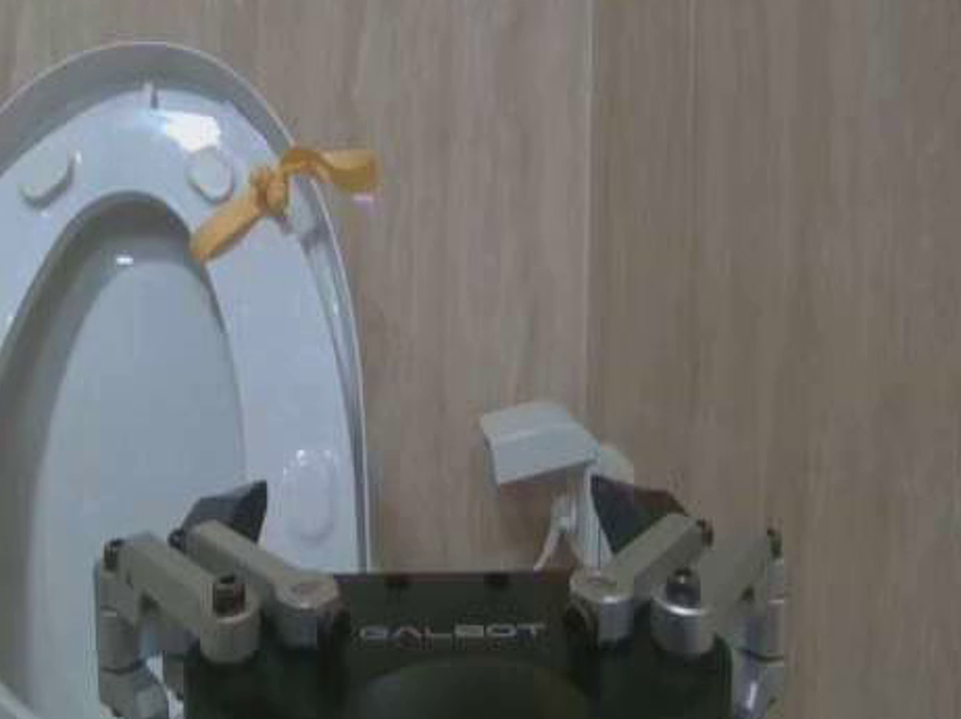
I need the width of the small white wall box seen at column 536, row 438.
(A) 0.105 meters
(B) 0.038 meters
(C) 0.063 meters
A

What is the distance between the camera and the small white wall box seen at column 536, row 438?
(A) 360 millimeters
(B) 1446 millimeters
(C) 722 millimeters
C

